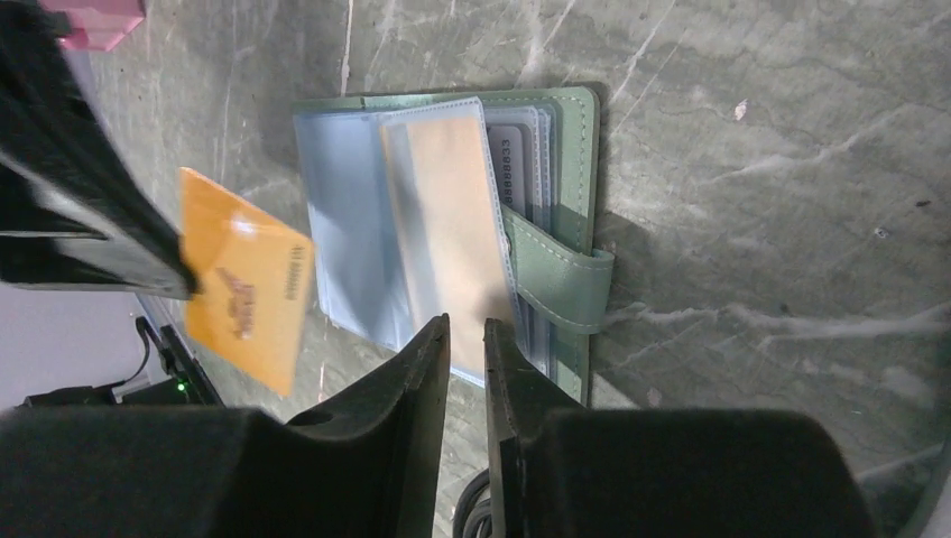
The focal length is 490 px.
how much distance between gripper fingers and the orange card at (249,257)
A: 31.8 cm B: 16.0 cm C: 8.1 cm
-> C: 8.1 cm
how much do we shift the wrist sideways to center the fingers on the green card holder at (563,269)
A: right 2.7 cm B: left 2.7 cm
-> A: right 2.7 cm
